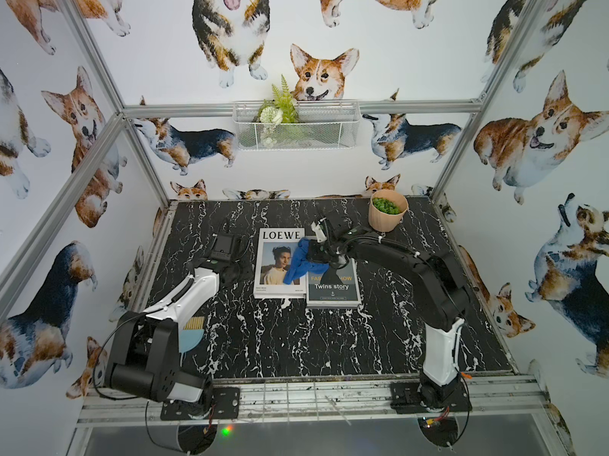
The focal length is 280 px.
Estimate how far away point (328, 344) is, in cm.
85.5
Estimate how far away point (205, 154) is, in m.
1.10
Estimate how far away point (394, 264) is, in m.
0.60
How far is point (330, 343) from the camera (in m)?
0.86
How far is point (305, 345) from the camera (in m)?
0.85
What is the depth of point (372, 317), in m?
0.91
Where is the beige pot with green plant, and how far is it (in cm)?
(387, 208), 105.3 cm
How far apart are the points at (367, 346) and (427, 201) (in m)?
0.71
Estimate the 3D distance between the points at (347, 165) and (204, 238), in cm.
64.1
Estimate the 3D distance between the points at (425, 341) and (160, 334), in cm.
53.4
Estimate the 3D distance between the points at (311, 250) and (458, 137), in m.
0.73
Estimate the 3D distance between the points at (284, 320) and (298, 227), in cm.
38.7
